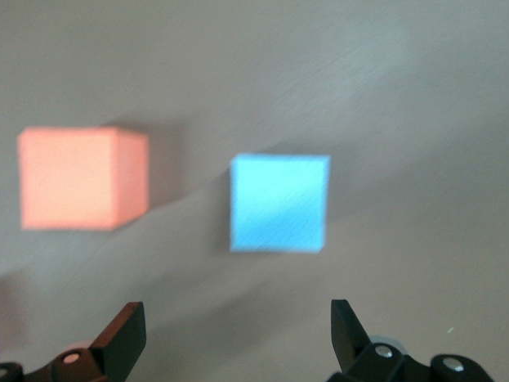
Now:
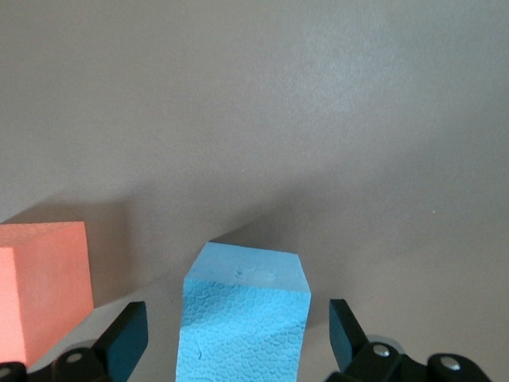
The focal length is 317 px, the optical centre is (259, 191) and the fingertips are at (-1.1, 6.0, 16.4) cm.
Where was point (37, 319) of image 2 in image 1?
[122, 191]
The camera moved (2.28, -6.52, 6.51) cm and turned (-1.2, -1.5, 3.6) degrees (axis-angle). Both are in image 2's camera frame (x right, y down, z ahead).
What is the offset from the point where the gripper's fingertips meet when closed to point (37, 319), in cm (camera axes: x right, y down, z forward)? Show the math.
Match in image 1: (122, 191)
Lens distortion: small
Without the rotation = (122, 191) rotated by (1.2, 1.5, -3.6) degrees = (132, 193)
Shift in y = 193 − 319 = -126 px
Pixels from centre = 193 − 191 = 2 px
Depth = (focal length × move down − pixels from centre × move ahead) ÷ shift = (317 × (-6.52) − 2 × 6.51) ÷ (-126) = (-2066.84 − 13.02) ÷ (-126) = -2079.86 ÷ (-126) = 16.5 cm
Right of the camera ≈ -11.7 cm
Down from the camera ≈ 6.8 cm
Offset = (right, down, depth) − fingertips = (-11.7, 6.8, 16.5) − (-1.1, 6.0, 16.4) = (-10.6, 0.8, 0.1) cm
Between the fingers? no
